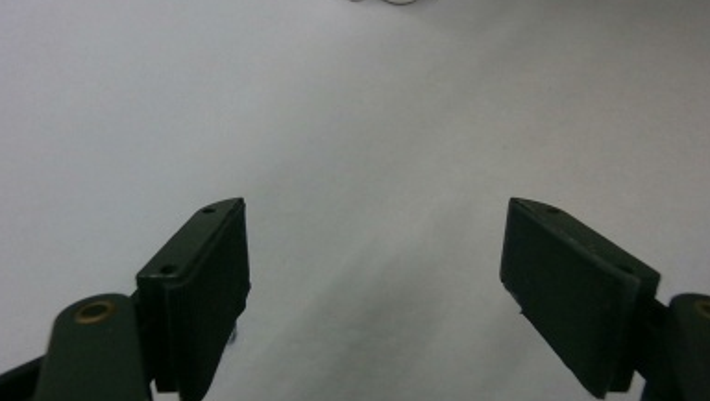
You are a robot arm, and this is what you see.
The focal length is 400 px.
Between the surface at (304, 292) and the surface at (206, 307), the one closer to the camera is the surface at (206, 307).
The surface at (183, 300) lies at a distance from the surface at (206, 307) of about 0.8 centimeters.
Between the surface at (561, 21) and the surface at (424, 285), the one that comes first in depth is the surface at (424, 285).
Taking the surface at (183, 300) as the reference, the surface at (56, 71) is farther away by 14.4 centimeters.
The estimated depth of the surface at (568, 276) from the camera is 7.9 centimeters.
